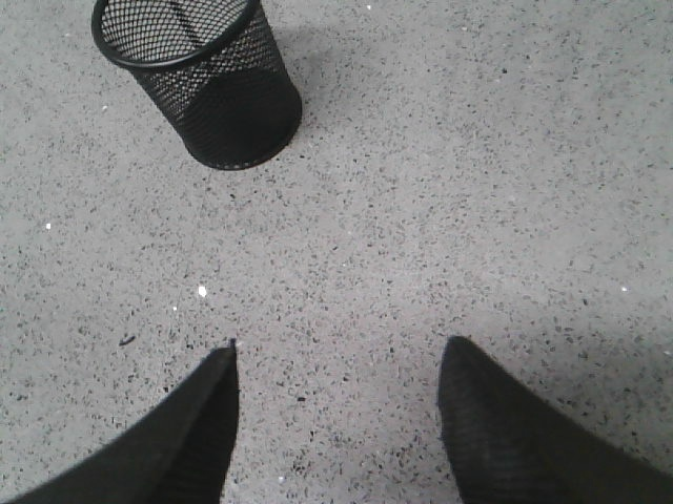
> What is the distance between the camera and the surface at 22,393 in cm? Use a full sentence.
The camera is separated from the surface at 22,393 by 28.3 centimetres.
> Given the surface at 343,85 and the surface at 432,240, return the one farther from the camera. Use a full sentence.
Comparing the surface at 343,85 with the surface at 432,240, the object at greater depth is the surface at 343,85.
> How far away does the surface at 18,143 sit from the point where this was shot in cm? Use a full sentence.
The camera is separated from the surface at 18,143 by 36.7 centimetres.
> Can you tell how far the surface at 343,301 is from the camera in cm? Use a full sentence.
Along the camera's viewing axis, the surface at 343,301 is 27.0 centimetres out.
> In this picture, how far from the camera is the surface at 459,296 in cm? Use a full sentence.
From where the picture was taken, the surface at 459,296 is about 25.9 centimetres away.
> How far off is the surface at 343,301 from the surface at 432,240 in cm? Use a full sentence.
The actual distance between the surface at 432,240 and the surface at 343,301 is close to 5.8 centimetres.
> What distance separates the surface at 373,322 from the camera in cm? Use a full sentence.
From the viewpoint of this photo, the surface at 373,322 is 26.2 centimetres away.
